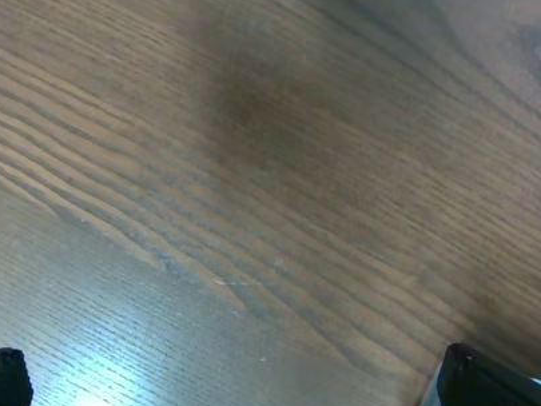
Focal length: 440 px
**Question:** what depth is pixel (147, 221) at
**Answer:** That's 27.7 cm.

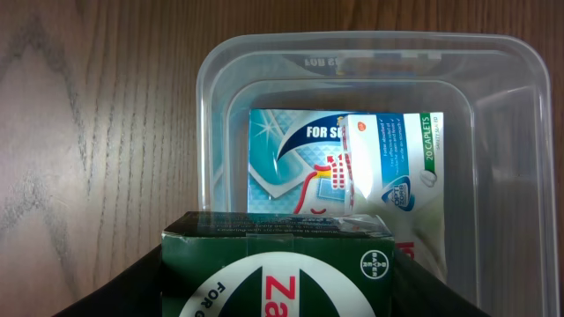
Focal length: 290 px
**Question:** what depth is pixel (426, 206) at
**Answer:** That's 14.5 cm.

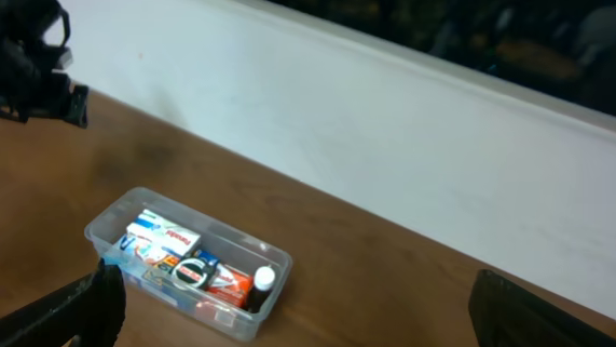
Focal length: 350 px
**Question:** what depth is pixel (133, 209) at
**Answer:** That's 62.4 cm.

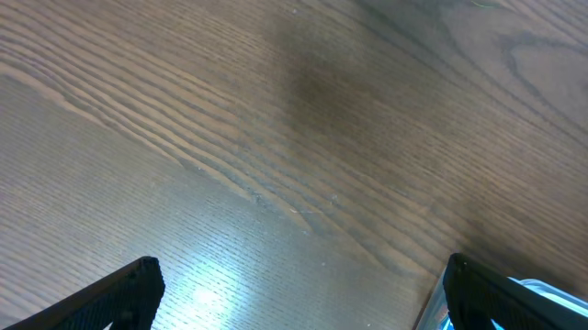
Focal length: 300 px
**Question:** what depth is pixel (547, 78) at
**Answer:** That's 29.7 cm.

